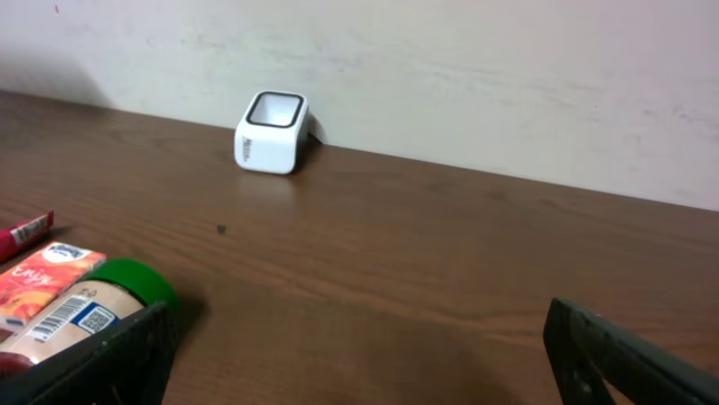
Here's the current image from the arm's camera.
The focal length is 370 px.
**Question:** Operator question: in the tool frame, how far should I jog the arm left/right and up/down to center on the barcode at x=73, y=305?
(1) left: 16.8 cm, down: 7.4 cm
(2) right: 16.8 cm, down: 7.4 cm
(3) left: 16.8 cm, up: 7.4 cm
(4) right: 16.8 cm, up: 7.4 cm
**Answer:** 1

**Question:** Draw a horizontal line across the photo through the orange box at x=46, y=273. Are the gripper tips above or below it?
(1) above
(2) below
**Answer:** 2

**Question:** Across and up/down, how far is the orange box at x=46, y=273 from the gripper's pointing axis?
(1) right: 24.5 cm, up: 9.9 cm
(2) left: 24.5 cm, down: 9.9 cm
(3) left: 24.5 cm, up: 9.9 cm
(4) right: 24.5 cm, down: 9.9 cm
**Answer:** 2

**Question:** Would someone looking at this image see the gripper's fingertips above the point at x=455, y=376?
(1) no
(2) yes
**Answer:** 2

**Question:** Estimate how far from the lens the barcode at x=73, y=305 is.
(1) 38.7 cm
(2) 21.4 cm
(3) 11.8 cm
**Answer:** 2

